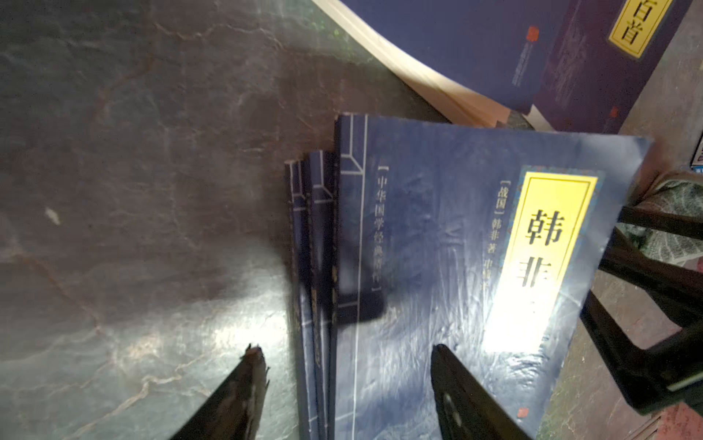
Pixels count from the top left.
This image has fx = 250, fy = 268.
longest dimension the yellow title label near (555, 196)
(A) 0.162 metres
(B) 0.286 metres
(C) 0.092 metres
(C) 0.092 metres
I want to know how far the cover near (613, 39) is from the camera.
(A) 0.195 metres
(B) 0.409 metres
(A) 0.195 metres
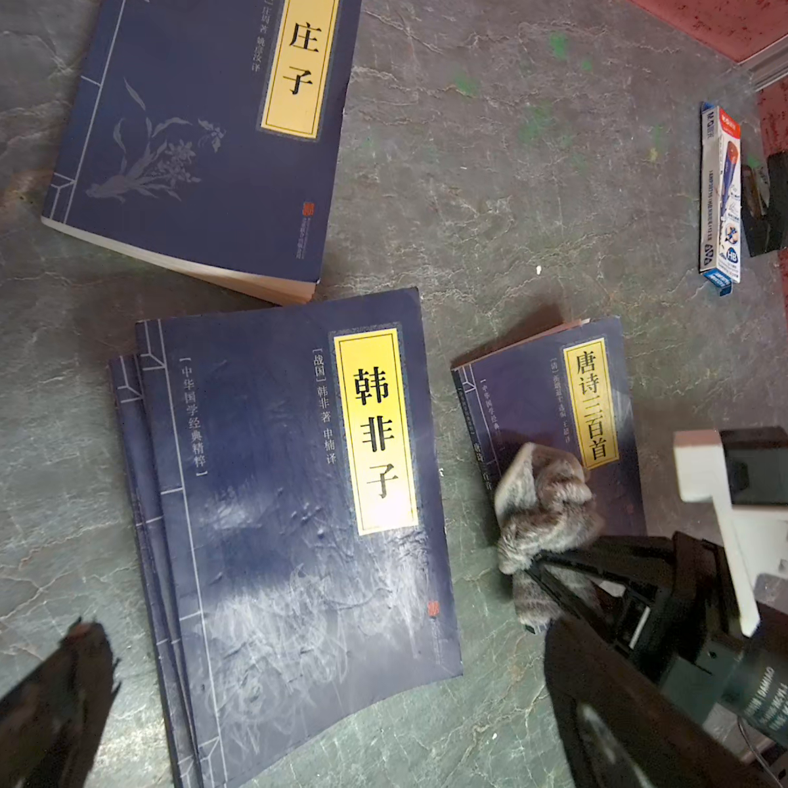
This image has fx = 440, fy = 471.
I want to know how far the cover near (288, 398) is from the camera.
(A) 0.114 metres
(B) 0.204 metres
(B) 0.204 metres
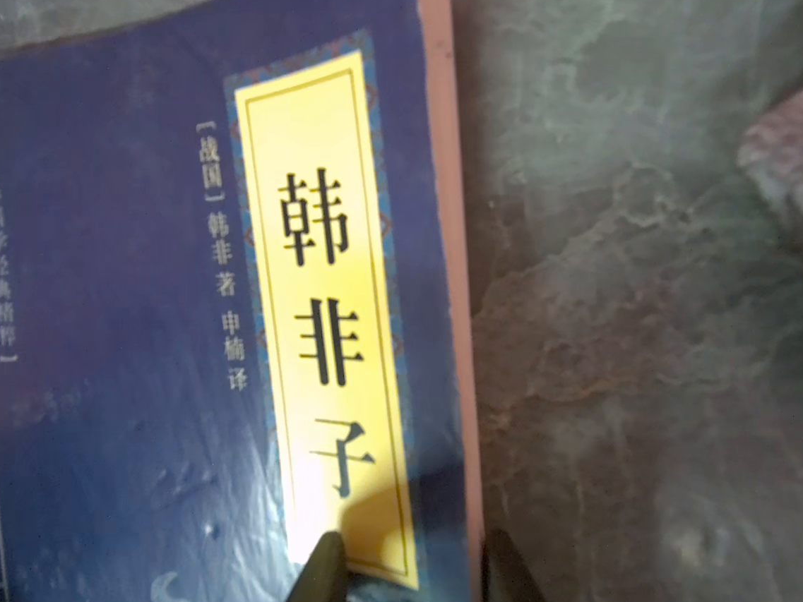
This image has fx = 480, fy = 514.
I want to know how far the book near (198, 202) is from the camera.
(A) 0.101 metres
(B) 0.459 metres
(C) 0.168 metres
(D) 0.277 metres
(A) 0.101 metres
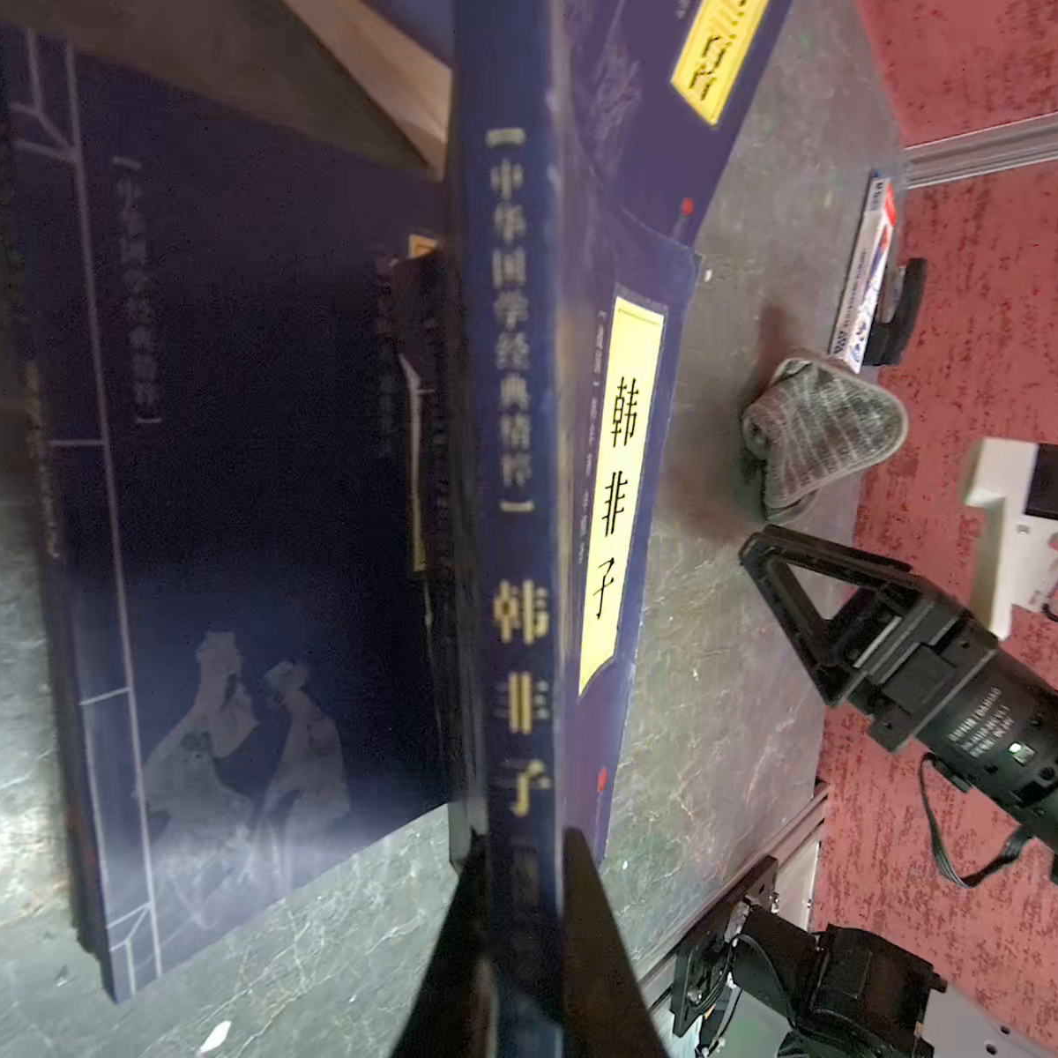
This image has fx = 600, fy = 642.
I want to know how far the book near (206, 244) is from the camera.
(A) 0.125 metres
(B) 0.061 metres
(A) 0.125 metres
